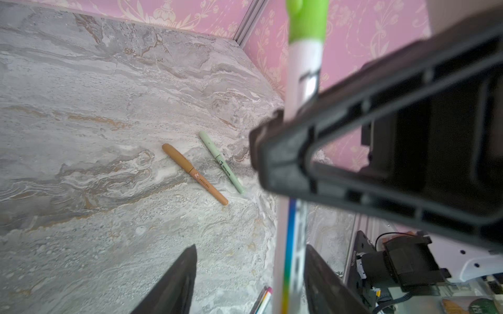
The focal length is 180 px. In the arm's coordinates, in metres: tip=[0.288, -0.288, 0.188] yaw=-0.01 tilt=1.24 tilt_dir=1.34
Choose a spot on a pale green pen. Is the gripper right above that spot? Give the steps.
Pale green pen: pixel (220, 162)
Spot straight below the gripper: (249, 254)
Offset right in the image: about 0.040 m (as if seen from straight overhead; perspective puts the point's pixel left of the landing spot)
Offset up in the image: about 0.182 m
Image right, in the arm's axes = (cos(yaw), sin(yaw)) = (cos(-0.01), sin(-0.01)) = (1.000, -0.010)
Image up, in the arm's axes = (-sin(yaw), cos(yaw)) = (0.010, 1.000)
Move = offset right * image right + offset up * image up = 0.040 * (1.000, -0.010) + 0.182 * (0.010, 1.000) = (0.042, 0.182) m
New position = tip + move = (0.288, -0.288) + (0.042, 0.182) = (0.330, -0.106) m
Distance to move = sqrt(0.042^2 + 0.182^2) = 0.187 m
Lined up (within 0.02 m)? 0.187 >= 0.02, so no
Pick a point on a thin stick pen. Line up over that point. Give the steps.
Thin stick pen: pixel (304, 65)
Spot straight below the gripper: (249, 254)
Offset right in the image: about -0.031 m (as if seen from straight overhead; perspective puts the point's pixel right of the landing spot)
Offset up in the image: about 0.028 m
Image right, in the arm's axes = (cos(yaw), sin(yaw)) = (cos(-0.01), sin(-0.01)) = (1.000, -0.010)
Image up, in the arm's axes = (-sin(yaw), cos(yaw)) = (0.010, 1.000)
Move = offset right * image right + offset up * image up = -0.031 * (1.000, -0.010) + 0.028 * (0.010, 1.000) = (-0.031, 0.028) m
New position = tip + move = (0.288, -0.288) + (-0.031, 0.028) = (0.257, -0.260) m
Distance to move = sqrt((-0.031)^2 + 0.028^2) = 0.042 m
Lined up already (within 0.02 m)? 0.042 >= 0.02, so no
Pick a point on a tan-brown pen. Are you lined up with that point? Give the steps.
Tan-brown pen: pixel (194, 173)
Spot straight below the gripper: (249, 254)
Offset right in the image: about -0.002 m
Offset up in the image: about 0.142 m
Image right, in the arm's axes = (cos(yaw), sin(yaw)) = (cos(-0.01), sin(-0.01)) = (1.000, -0.010)
Image up, in the arm's axes = (-sin(yaw), cos(yaw)) = (0.010, 1.000)
Move = offset right * image right + offset up * image up = -0.002 * (1.000, -0.010) + 0.142 * (0.010, 1.000) = (-0.001, 0.142) m
New position = tip + move = (0.288, -0.288) + (-0.001, 0.142) = (0.287, -0.146) m
Distance to move = sqrt((-0.001)^2 + 0.142^2) = 0.142 m
Lined up (within 0.02 m)? 0.142 >= 0.02, so no
